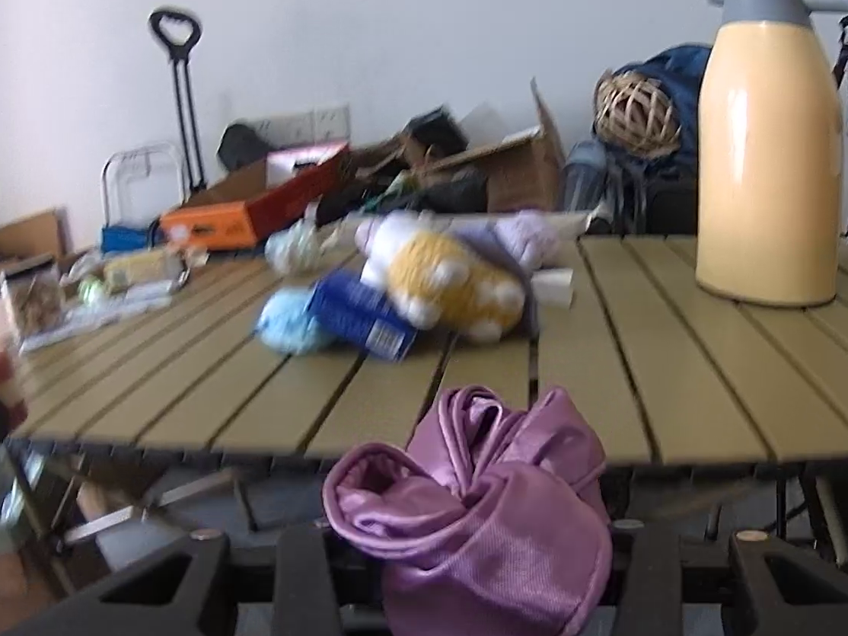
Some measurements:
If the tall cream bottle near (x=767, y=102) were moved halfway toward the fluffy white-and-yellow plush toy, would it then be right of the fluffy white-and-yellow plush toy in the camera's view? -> yes
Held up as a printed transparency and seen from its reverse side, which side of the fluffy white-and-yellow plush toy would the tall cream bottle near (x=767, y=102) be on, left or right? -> left
